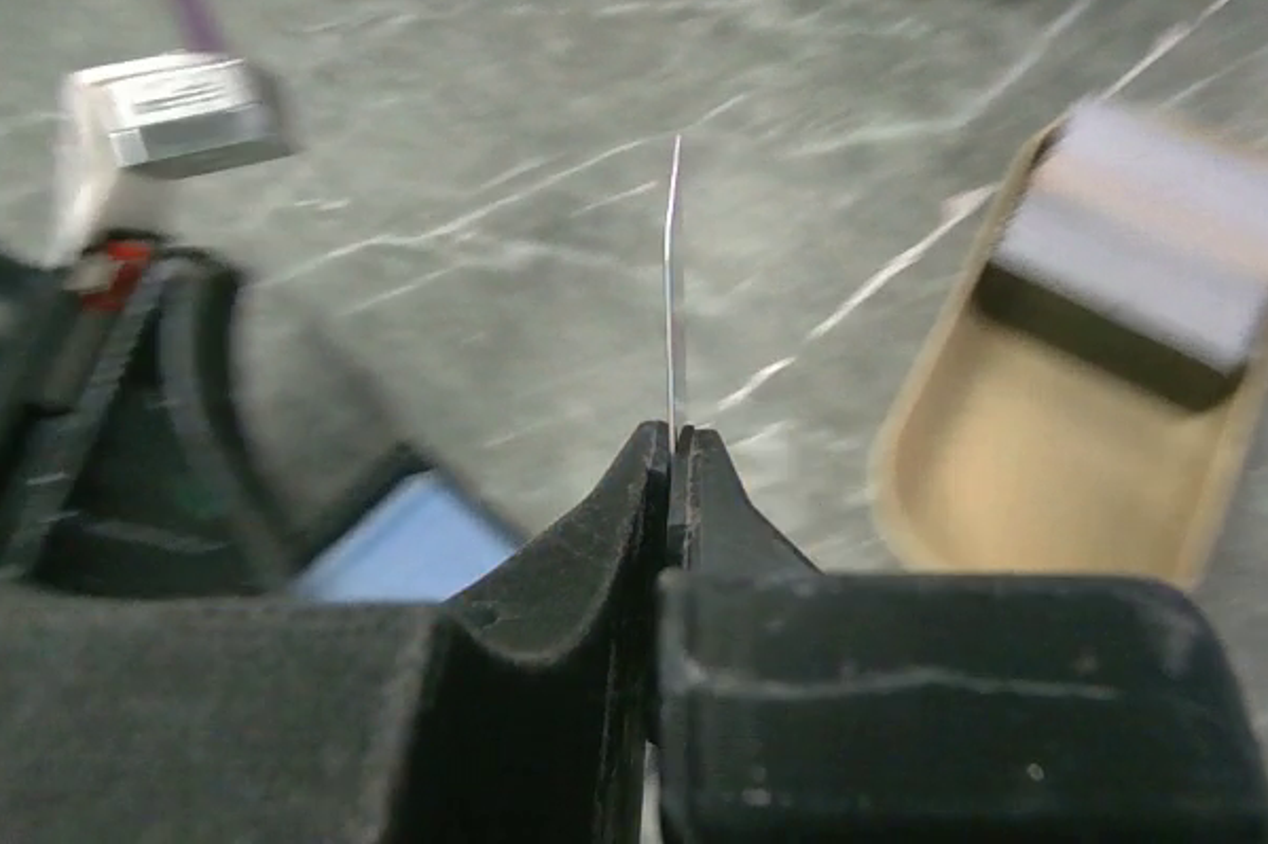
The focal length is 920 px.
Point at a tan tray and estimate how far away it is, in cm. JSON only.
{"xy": [1059, 447], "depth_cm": 33.6}
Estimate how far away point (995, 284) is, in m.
0.323
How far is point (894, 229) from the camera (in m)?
0.380
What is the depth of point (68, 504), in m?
0.253
